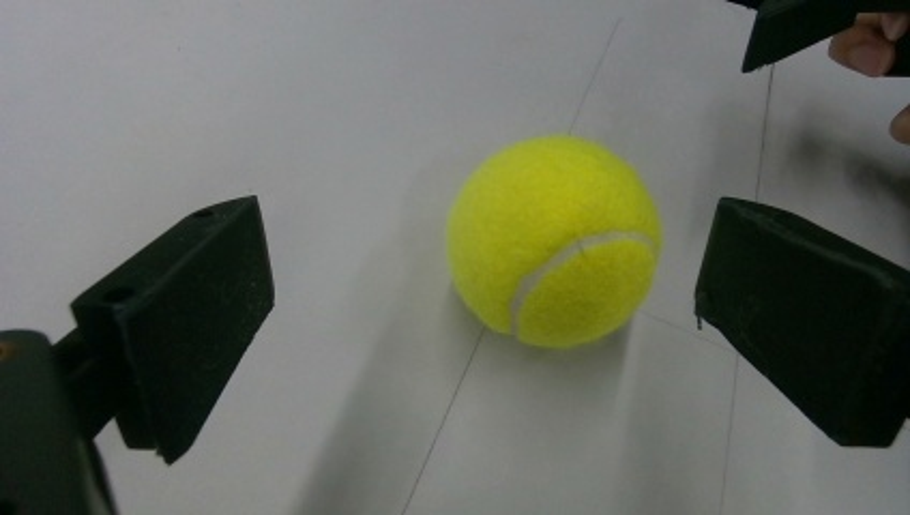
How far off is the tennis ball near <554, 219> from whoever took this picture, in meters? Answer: It's 0.120 m away.
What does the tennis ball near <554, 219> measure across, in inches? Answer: I'd estimate 2.4 in.
